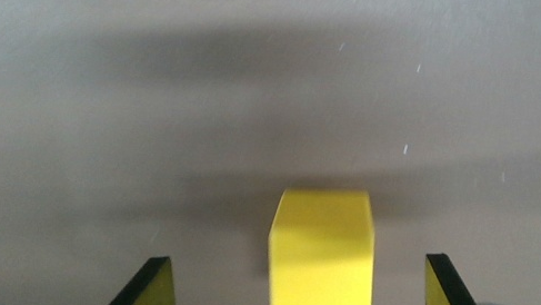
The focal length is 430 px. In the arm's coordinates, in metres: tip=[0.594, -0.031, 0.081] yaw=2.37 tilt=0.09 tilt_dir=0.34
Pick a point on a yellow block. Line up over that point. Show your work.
Yellow block: at (321, 272)
Going straight down, the gripper lands at: (314, 180)
Offset right in the image ≈ 0.005 m
Offset up in the image ≈ -0.027 m
Image right, in the arm's axes = (cos(yaw), sin(yaw)) = (cos(2.37), sin(2.37)) = (-0.717, 0.697)
Image up, in the arm's axes = (-sin(yaw), cos(yaw)) = (-0.697, -0.717)
Move = offset right × image right + offset up × image up = 0.005 × (-0.717, 0.697) + (-0.027) × (-0.697, -0.717) = (0.015, 0.023) m
New position = tip + move = (0.594, -0.031) + (0.015, 0.023) = (0.609, -0.008) m
Distance to move = √(0.015² + 0.023²) = 0.027 m
Lined up to begin with (within 0.02 m)? 0.027 ≥ 0.02, so no
